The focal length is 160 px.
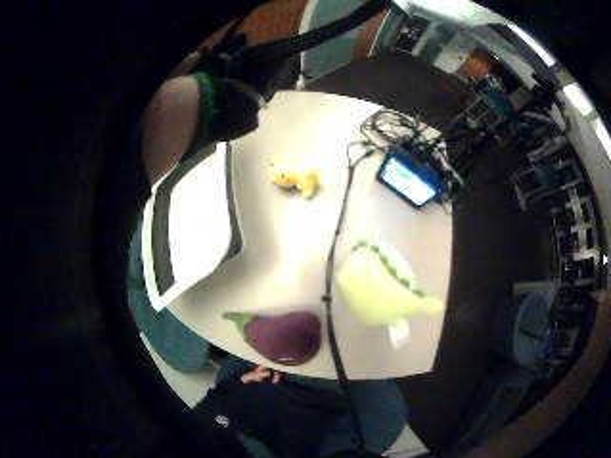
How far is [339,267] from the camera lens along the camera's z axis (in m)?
0.265

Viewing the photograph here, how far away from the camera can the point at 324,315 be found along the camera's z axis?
0.239 m

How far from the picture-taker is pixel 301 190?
0.295 meters

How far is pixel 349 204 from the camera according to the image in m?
0.288
